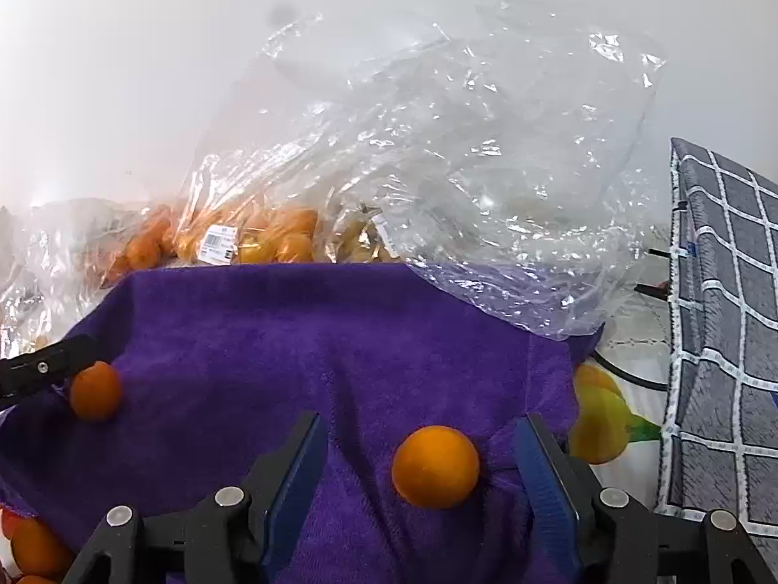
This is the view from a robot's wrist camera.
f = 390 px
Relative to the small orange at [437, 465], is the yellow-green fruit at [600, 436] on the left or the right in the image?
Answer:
right
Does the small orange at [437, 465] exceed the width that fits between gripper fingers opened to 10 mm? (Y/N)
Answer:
Y.
